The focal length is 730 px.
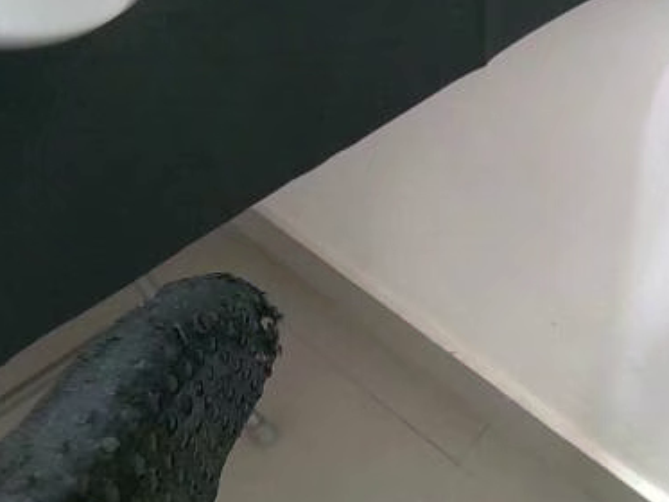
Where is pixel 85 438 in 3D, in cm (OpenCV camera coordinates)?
(-2.0, 1.6, 6.4)

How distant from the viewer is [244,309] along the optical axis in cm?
9.2

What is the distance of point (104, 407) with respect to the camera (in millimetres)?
67

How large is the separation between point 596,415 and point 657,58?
446 mm

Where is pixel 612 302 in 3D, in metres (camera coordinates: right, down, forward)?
(0.284, 0.053, 0.717)

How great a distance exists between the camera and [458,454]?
3.137 feet

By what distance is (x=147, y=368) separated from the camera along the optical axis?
7.2cm

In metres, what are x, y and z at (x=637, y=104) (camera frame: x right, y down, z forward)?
(0.252, -0.122, 0.577)

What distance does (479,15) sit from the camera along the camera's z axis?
39.3cm

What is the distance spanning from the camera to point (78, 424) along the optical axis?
6.5cm

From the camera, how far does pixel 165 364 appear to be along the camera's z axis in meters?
0.07

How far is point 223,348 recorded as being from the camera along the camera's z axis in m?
0.09

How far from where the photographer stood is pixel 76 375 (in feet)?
0.23

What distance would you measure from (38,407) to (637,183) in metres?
0.63
